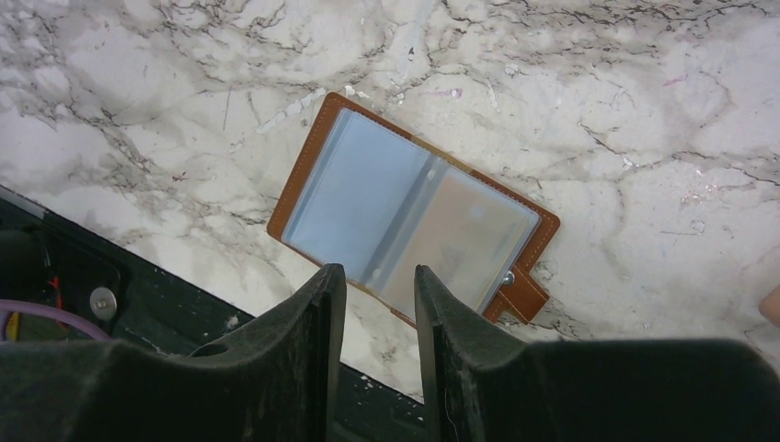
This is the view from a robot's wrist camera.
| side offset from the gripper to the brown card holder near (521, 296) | right by 7.8 centimetres |
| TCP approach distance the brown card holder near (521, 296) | 3.2 centimetres |
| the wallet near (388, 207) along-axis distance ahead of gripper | 8.4 centimetres |
